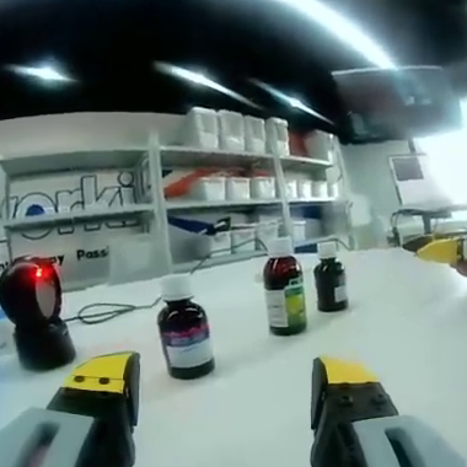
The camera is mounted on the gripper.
How wide is the small bottle seen at (182, 321) from the gripper's point of view? Use a full sentence.
A gripper closing on the small bottle seen at (182, 321) needs an opening of about 4.3 centimetres.
Estimate depth: the small bottle seen at (182, 321). Use a full sentence.
The small bottle seen at (182, 321) lies at roughly 22.1 centimetres from the camera.
